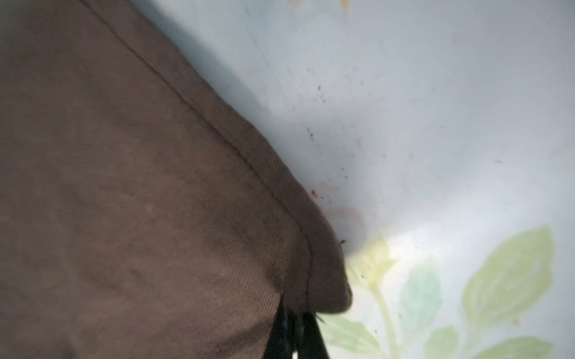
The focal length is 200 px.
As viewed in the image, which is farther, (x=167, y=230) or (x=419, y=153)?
(x=167, y=230)

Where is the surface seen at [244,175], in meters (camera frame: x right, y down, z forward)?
(-0.022, -0.005, 0.093)

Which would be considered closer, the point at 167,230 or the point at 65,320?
the point at 167,230

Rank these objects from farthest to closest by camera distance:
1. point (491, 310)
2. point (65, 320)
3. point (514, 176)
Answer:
point (65, 320), point (491, 310), point (514, 176)

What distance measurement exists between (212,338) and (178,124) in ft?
0.380

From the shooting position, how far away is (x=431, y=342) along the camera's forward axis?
4.32 inches

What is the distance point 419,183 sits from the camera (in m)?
0.084

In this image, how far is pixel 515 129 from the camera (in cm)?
7.3

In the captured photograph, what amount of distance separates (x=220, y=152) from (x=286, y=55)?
0.046 meters

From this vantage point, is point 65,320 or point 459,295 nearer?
point 459,295

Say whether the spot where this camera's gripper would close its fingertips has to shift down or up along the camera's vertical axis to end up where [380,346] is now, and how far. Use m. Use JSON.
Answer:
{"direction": "down", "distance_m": 0.036}

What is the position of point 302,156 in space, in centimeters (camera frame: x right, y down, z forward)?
(0.5, -1.2, 8.8)

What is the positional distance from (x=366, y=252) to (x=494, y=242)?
0.175 feet

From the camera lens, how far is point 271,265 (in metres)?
0.100

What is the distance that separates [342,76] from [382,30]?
0.71 inches

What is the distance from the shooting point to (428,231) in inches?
3.54

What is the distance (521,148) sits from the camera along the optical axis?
0.075 meters

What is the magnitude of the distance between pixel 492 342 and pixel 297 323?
109mm

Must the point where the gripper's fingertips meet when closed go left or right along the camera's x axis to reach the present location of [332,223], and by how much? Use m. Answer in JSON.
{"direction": "right", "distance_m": 0.020}

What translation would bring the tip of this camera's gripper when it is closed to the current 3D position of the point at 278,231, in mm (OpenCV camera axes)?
(-5, -30, 2)

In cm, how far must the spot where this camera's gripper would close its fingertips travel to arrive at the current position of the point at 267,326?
2.9

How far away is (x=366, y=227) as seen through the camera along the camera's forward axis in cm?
9.4

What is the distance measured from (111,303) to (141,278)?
1.38 inches

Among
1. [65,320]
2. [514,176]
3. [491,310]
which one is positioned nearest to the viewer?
[514,176]

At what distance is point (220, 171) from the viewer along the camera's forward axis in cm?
9.3

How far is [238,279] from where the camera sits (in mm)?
105

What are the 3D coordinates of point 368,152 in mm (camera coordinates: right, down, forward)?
(32, -13, 83)
